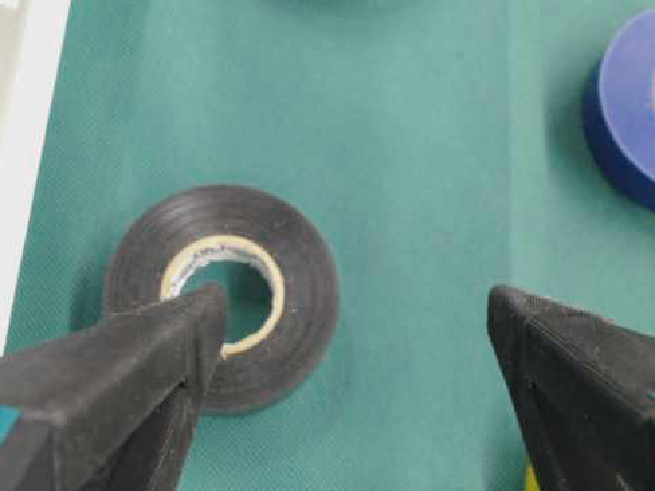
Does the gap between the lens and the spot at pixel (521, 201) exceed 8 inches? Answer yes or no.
Yes
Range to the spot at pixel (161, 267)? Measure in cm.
25.2 centimeters
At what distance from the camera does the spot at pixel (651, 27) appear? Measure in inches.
11.3 inches
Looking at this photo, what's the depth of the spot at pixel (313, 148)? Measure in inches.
11.2 inches
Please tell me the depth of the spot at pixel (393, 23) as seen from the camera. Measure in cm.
30.2 centimeters
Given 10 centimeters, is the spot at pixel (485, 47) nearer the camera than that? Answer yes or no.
No
